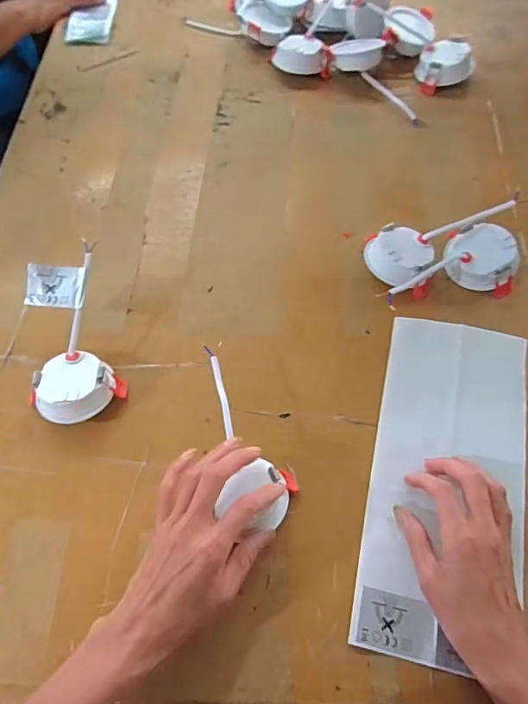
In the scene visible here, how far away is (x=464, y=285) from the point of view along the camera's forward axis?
1.679 feet

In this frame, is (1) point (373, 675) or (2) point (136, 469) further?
(2) point (136, 469)

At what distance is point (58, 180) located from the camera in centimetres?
59.5

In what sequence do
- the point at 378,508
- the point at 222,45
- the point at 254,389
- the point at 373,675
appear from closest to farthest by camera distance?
the point at 373,675, the point at 378,508, the point at 254,389, the point at 222,45

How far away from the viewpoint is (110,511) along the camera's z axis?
0.425m

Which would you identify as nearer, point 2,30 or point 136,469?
point 136,469

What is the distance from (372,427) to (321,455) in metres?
0.055

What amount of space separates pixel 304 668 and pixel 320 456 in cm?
16.2

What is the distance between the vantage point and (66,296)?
1.545 ft

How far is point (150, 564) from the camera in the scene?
359 millimetres

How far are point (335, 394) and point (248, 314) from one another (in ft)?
0.408

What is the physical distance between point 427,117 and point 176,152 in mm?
324

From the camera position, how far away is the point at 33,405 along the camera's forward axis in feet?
1.529

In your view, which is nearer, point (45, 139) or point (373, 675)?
point (373, 675)

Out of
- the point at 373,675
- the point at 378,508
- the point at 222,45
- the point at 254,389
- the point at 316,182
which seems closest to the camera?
the point at 373,675

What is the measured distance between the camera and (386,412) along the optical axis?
45.9 centimetres

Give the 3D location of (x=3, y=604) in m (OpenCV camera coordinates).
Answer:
(-0.210, 0.204, 0.397)

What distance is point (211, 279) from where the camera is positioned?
53.1 centimetres

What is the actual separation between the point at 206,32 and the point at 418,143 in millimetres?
366

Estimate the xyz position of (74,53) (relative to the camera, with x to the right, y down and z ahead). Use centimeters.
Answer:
(-27.2, -42.8, 70.5)

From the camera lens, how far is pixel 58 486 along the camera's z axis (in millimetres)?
433

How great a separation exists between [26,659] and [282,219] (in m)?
0.475

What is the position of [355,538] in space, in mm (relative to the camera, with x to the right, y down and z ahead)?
(76, 156, 411)
